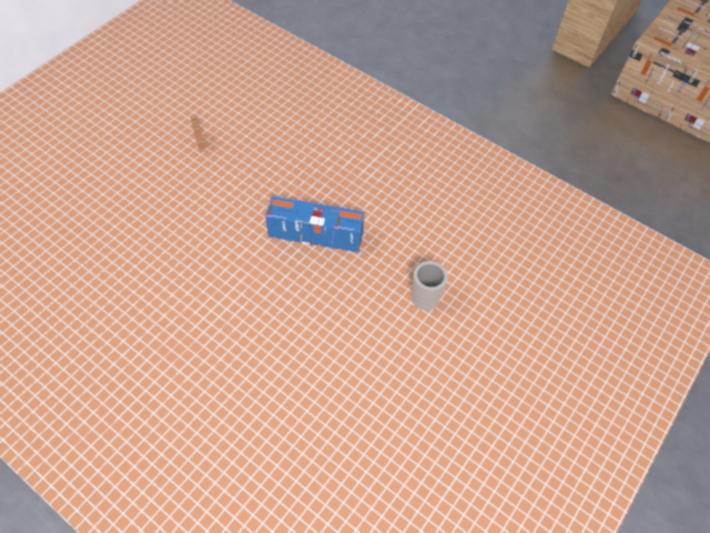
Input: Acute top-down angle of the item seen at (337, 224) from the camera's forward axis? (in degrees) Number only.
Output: 81
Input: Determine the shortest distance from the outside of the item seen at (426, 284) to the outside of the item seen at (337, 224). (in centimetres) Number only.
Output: 10.3
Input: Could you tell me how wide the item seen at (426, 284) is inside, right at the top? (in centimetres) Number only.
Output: 3.9
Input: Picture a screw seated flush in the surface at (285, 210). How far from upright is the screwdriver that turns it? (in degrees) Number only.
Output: 0
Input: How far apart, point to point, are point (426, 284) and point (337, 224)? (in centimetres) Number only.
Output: 16.1
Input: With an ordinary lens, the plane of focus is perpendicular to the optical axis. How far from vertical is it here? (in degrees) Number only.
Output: 58
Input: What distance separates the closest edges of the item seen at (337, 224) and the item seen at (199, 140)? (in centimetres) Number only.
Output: 18.8
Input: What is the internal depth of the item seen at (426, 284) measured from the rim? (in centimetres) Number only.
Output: 6.2
